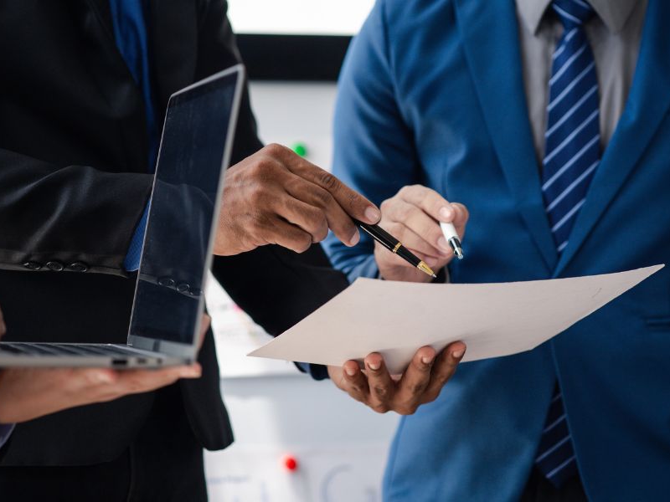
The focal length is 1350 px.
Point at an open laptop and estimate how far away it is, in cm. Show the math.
Position in the image: (160, 249)
Endpoints: (51, 366), (244, 71)
Span in the image = sqrt((244 - 51)^2 + (366 - 71)^2) = 353 px
Actual span ≈ 29.8 cm
Depth = focal length * actual span / span in the image = 1350 * 29.8 / 353 = 114.0 cm
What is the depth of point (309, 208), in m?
1.224
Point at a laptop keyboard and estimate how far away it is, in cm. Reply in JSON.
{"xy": [63, 348], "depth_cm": 115.2}
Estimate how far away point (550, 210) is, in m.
1.624
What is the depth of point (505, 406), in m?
1.591
